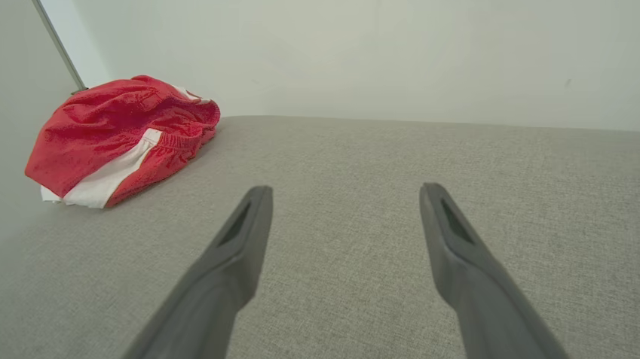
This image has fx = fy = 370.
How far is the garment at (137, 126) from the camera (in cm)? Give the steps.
Actual span: about 20.9 cm
Edge pixels: (34, 180), (196, 96)
Apparent span = sqrt((196 - 34)^2 + (180 - 96)^2) = 182 px
Depth = focal length * actual span / apparent span = 370 * 20.9 / 182 = 42.5 cm
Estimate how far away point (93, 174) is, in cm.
39.3
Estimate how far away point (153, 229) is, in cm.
34.3
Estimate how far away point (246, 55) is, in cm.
75.1
